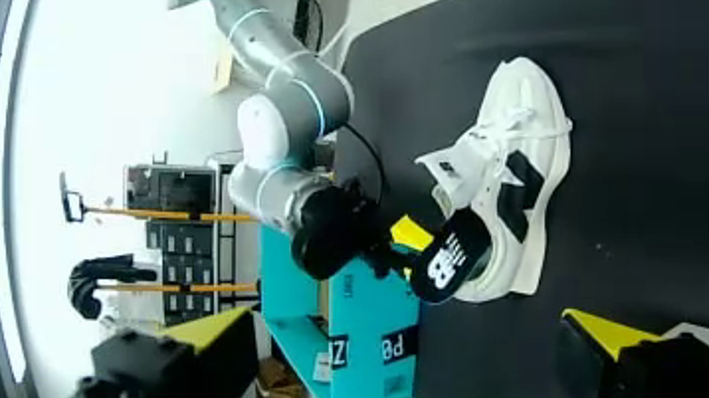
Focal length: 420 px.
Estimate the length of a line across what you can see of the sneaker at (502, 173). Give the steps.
Physical size ≈ 22.9 cm
Endpoints: (482, 103), (536, 288)
Size in the image = √((536 - 482)² + (288 - 103)²) = 193 px
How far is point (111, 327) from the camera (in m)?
2.733
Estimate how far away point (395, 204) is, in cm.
74.5
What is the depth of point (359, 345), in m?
0.592
